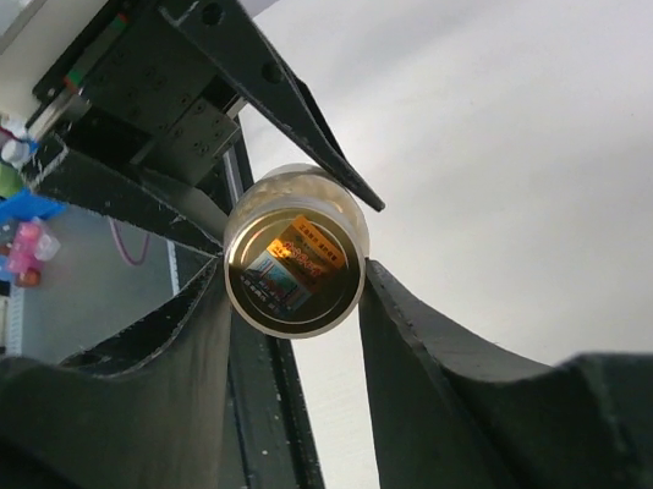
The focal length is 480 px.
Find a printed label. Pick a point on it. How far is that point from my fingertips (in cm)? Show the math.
Where the fingertips would meet: pixel (297, 268), depth ≈ 14.9 cm
Printed label: pixel (302, 259), depth ≈ 13.4 cm
Ahead = object depth − fingertip depth = 13.4 − 14.9 = -1.5 cm
Right of the fingertips ≈ 0.2 cm
Down from the fingertips ≈ -0.4 cm
Distance = √(ahead² + right² + down²) = √((-1.5)² + 0.2² + (-0.4)²) = 1.6 cm
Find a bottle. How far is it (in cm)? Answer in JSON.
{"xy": [297, 235], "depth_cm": 13.3}
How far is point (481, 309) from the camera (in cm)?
45.9
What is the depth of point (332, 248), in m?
0.13
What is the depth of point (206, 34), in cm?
15.8
